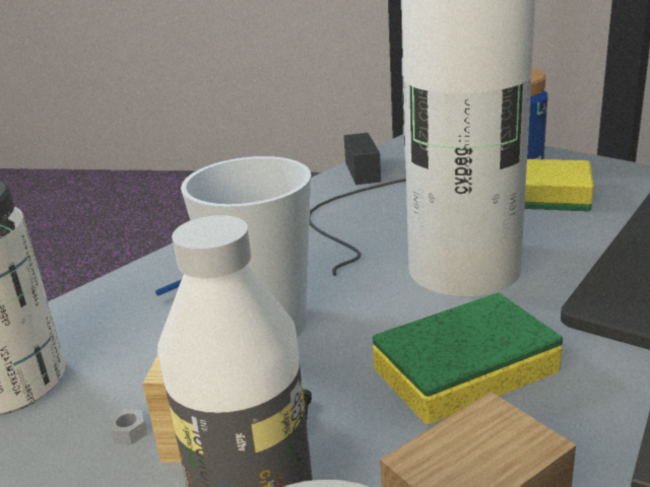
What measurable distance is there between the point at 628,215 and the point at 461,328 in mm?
269

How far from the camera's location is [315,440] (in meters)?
0.423

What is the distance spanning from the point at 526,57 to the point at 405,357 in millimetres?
214

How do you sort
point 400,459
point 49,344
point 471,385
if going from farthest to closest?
point 49,344, point 471,385, point 400,459

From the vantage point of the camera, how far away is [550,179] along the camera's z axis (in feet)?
2.191

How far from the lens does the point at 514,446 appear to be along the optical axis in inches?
13.54

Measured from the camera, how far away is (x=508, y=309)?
48.0cm

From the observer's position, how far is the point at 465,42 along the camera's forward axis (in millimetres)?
465

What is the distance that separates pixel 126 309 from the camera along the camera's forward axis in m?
0.569

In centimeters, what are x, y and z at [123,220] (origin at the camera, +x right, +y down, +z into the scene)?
(-75.0, -8.5, 273.8)

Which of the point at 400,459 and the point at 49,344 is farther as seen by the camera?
the point at 49,344

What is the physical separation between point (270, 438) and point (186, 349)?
0.054 metres

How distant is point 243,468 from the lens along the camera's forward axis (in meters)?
0.312

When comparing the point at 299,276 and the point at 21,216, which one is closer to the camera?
the point at 21,216

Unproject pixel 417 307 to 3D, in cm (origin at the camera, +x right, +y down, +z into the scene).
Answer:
(6.8, 4.7, 54.0)

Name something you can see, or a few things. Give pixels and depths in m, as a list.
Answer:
- box (363, 158): 0.744 m
- bottle (232, 366): 0.291 m
- sponge (465, 355): 0.439 m

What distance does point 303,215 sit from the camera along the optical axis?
1.560 ft

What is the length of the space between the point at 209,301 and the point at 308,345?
22.5 centimetres
